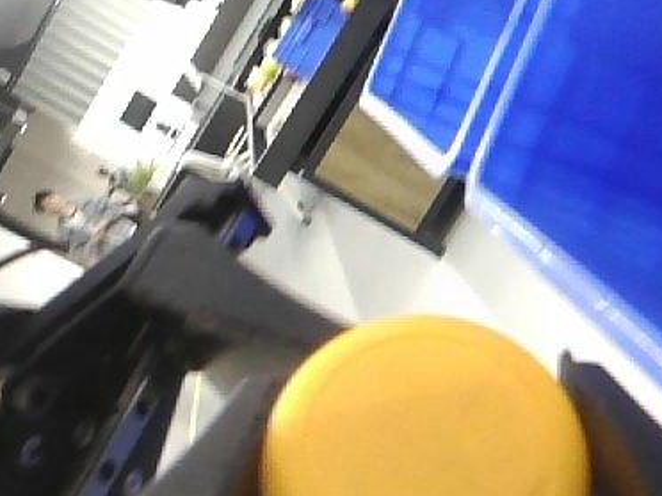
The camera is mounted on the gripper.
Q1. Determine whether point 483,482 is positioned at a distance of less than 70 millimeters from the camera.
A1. no

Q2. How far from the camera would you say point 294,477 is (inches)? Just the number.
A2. 3.7

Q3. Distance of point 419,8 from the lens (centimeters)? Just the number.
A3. 95.0

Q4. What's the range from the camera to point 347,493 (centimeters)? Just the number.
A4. 9.3

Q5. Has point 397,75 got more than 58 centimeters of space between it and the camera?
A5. yes

